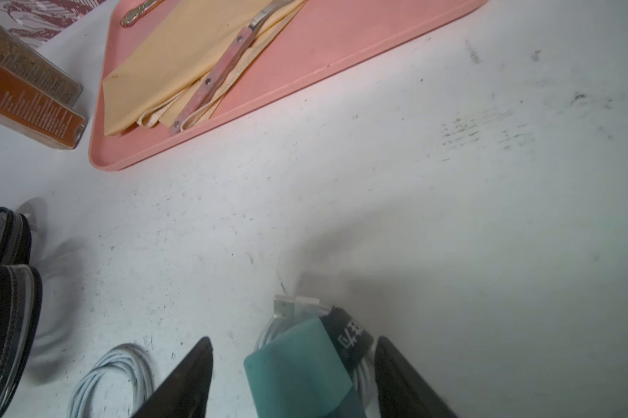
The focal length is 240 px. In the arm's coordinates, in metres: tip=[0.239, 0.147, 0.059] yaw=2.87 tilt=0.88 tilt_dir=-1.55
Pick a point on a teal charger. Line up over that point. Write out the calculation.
Teal charger: pixel (298, 371)
Going straight down, the gripper lands at: (303, 345)
Gap right in the image: about -0.002 m
Gap up in the image: about -0.010 m
Image right, in the arm's axes = (cos(yaw), sin(yaw)) = (cos(2.87), sin(2.87)) = (-0.963, 0.268)
Image up, in the arm's axes = (-sin(yaw), cos(yaw)) = (-0.268, -0.963)
Move = gap right * image right + gap up * image up = -0.002 * (-0.963, 0.268) + (-0.010) * (-0.268, -0.963) = (0.005, 0.009) m
Target = tip + move = (0.239, 0.147) + (0.005, 0.009) = (0.244, 0.156) m
Length of the move = sqrt(0.005^2 + 0.009^2) = 0.010 m
Lined up to begin with (within 0.02 m)? 0.010 < 0.02, so yes
